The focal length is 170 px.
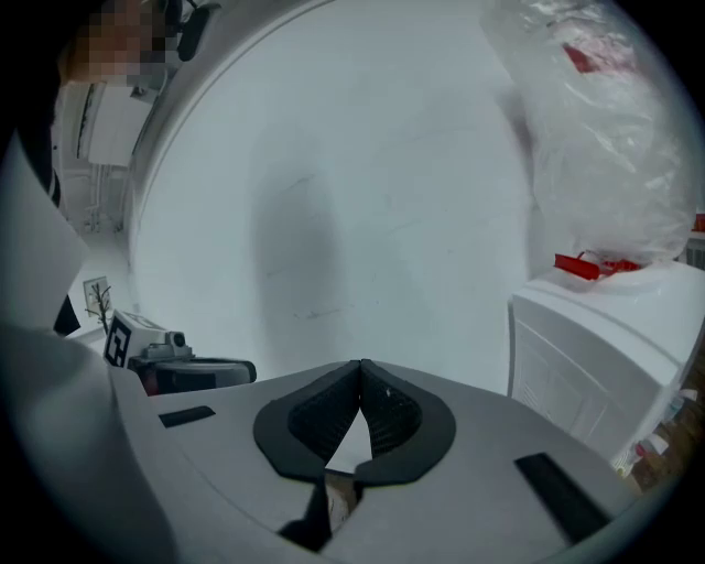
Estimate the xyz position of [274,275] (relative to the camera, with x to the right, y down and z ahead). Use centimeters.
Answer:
(-19.2, -1.2, 36.7)

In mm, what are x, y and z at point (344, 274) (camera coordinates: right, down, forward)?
(-24, -12, 320)

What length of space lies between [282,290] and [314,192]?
0.23 metres

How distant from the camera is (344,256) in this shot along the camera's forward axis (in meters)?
0.31

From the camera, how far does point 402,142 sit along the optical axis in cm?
23.3

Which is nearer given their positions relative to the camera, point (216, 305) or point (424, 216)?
point (424, 216)

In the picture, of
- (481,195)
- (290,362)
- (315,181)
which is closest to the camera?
(481,195)

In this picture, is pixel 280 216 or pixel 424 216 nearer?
pixel 424 216

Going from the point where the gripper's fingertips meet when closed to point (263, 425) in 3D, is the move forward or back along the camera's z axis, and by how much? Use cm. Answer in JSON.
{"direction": "back", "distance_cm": 7.0}

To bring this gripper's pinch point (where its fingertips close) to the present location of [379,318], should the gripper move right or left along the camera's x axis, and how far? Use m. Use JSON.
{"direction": "right", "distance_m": 0.051}

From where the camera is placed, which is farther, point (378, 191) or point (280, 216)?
point (280, 216)

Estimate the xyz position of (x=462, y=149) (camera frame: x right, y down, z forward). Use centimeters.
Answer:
(17.5, -21.9, 20.7)

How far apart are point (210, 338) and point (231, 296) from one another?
0.28m

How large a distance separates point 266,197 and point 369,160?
24.1cm

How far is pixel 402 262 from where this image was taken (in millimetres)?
283

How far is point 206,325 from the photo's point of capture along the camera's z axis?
0.51 meters

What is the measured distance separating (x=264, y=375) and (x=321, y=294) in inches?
15.51

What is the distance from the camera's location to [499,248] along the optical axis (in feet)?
0.74

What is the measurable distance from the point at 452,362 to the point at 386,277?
0.736ft

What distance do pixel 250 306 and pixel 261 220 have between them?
236mm

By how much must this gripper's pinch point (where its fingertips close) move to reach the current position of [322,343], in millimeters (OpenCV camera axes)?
(-74, 93, 266)

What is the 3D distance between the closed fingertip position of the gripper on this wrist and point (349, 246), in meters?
0.23

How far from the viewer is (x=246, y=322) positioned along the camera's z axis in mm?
438

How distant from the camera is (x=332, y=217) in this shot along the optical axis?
0.988 feet

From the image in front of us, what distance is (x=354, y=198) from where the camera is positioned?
28.2cm

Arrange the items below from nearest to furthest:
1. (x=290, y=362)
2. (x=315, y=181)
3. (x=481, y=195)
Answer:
(x=481, y=195), (x=315, y=181), (x=290, y=362)

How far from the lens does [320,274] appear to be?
0.33m
